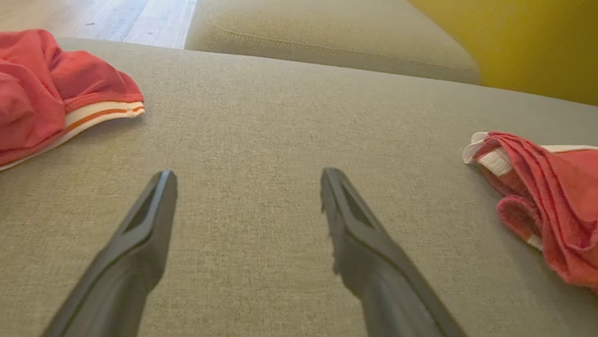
The folded garment located at 590,215 has a depth from the camera of 9.5 inches.
The 3D distance between point 361,87 and the folded garment located at 590,215 comes to 9.4 inches.
The additional distance from the camera to point 276,128, beyond point 545,182, is 1.9 inches.
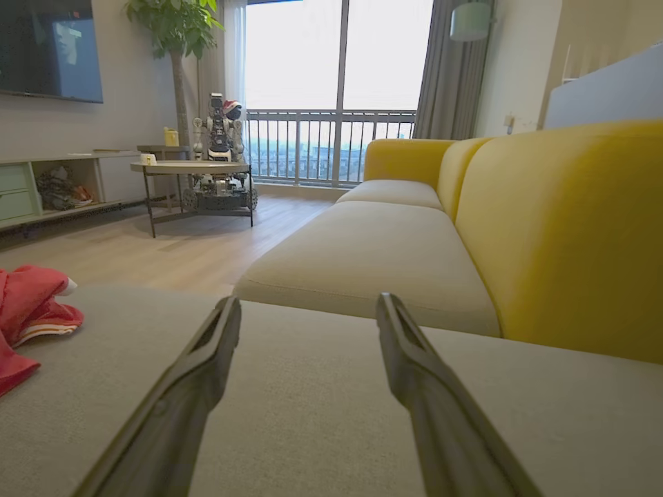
Point 293,119 has a depth from the camera of 162.5 inches.
The 3D distance between point 297,119 and the coffee table located at 192,170 comes to 88.6 inches.
The additional distance from the camera to point 297,119, beyond point 608,40, is 101.1 inches.
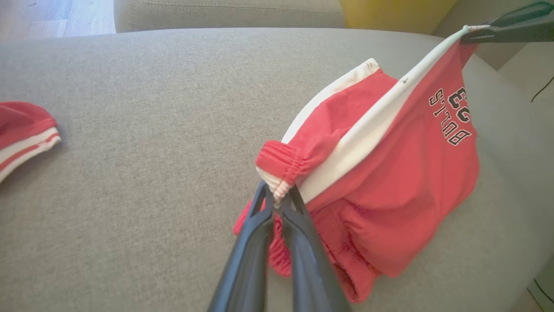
The grey sofa seat located at 151,108 has a depth from the camera of 7.9 inches.
The 3D distance between point 443,185 and the grey sofa seat located at 151,108 comes to 11.3 inches.
The additional distance from the camera to point 443,185, beyond point 343,164, is 3.0 inches.
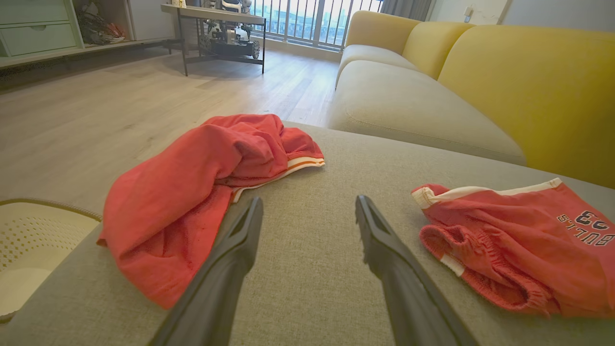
Point 508,237 has a depth from the camera of 8.1 inches.
The 3D distance between point 261,261 and the garments located at 192,191 comes to 3.3 inches.
The additional distance from the camera to point 447,14, beyond the garments located at 192,191, is 82.3 inches.
